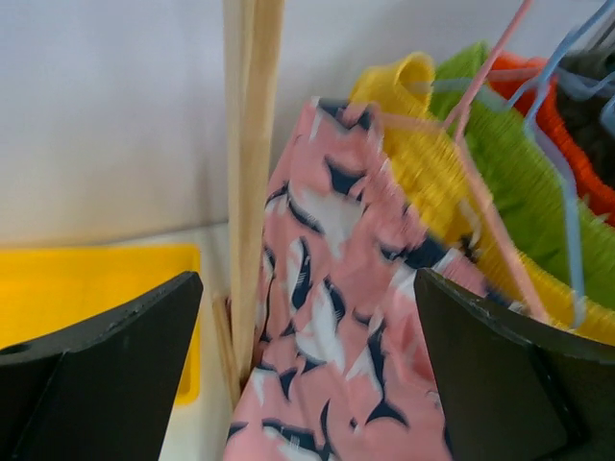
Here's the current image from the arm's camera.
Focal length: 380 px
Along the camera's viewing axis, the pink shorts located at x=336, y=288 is 0.368m out.
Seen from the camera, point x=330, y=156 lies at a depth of 0.337m.
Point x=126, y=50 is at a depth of 0.406m.
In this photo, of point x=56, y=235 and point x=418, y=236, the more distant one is point x=56, y=235.
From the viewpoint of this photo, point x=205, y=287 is 0.650m away.
